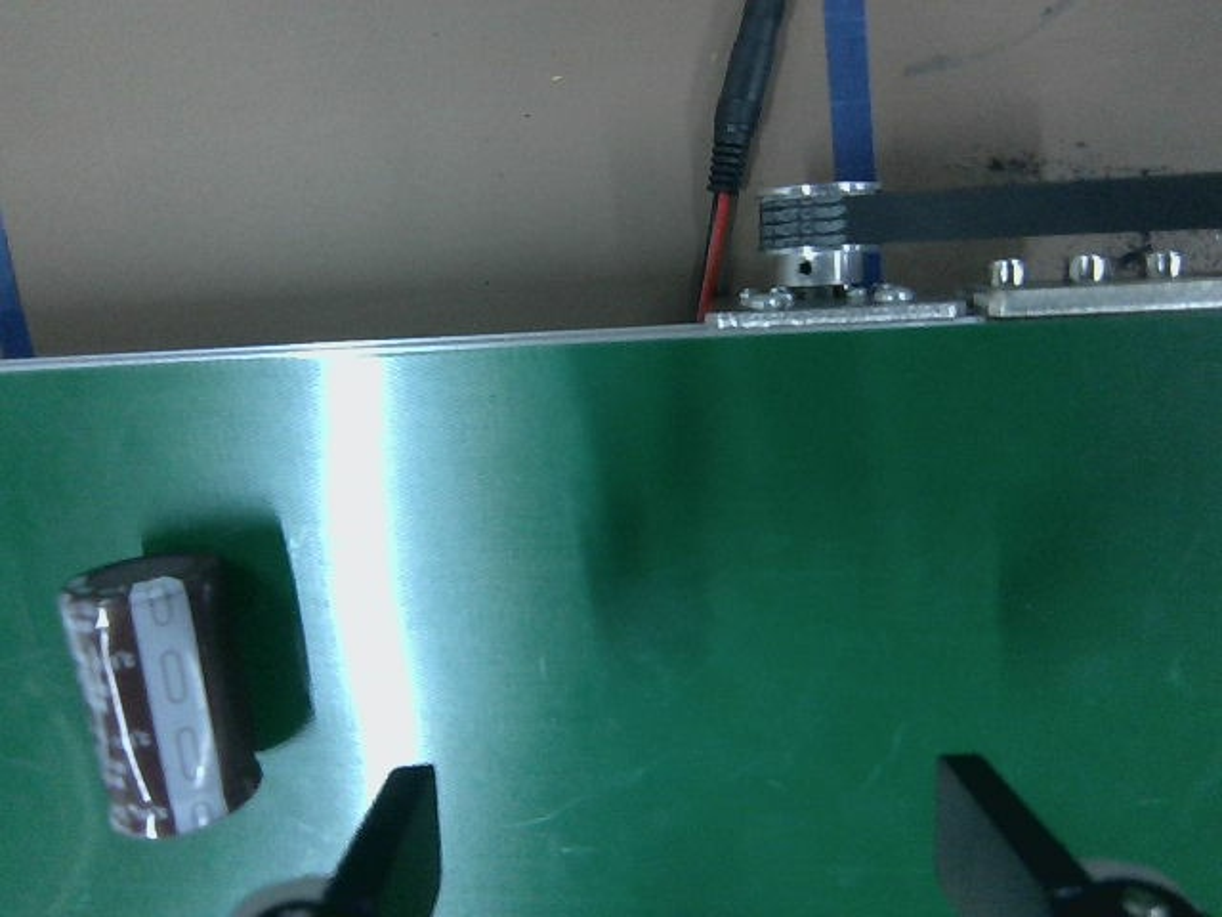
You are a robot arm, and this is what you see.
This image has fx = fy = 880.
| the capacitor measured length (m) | 0.061 |
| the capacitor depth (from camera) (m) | 0.180 |
